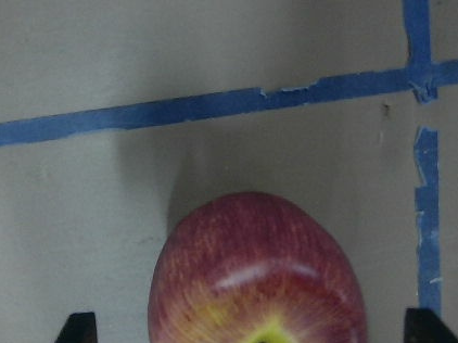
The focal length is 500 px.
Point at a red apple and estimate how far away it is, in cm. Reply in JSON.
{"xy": [256, 307], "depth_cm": 15.1}
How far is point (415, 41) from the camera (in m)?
0.195
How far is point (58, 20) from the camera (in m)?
0.194
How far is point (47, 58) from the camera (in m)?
0.197
